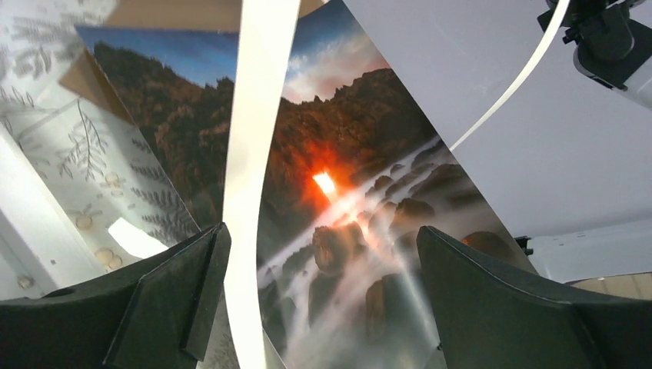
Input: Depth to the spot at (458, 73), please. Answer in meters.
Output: 0.650m from the camera.
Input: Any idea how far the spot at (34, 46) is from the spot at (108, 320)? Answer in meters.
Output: Just about 0.230m.
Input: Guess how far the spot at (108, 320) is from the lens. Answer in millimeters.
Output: Roughly 67mm from the viewpoint.
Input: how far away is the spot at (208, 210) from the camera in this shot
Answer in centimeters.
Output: About 25.0cm from the camera.
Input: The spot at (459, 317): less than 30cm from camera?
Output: Yes
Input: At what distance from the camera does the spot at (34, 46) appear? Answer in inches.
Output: Somewhere near 8.2in.
